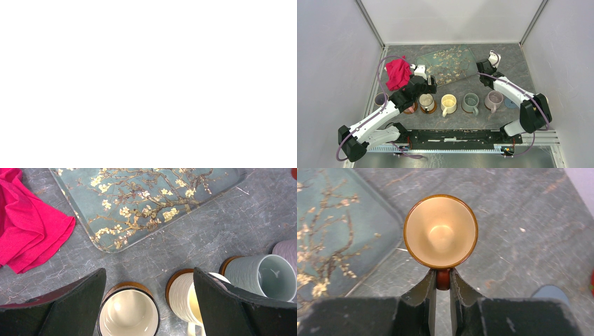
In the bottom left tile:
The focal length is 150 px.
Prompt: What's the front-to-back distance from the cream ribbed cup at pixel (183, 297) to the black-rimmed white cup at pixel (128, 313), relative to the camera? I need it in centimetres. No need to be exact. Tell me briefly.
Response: 5 centimetres, approximately.

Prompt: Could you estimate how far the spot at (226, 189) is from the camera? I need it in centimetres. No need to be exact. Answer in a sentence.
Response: I'd say 40 centimetres.

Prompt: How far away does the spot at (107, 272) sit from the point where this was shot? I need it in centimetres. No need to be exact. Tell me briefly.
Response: Looks like 32 centimetres.

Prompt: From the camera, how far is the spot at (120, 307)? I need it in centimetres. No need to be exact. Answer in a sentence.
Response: It's about 30 centimetres away.

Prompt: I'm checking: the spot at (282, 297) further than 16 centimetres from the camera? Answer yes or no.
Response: yes

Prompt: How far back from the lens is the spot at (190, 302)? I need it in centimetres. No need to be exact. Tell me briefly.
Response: Close to 33 centimetres.

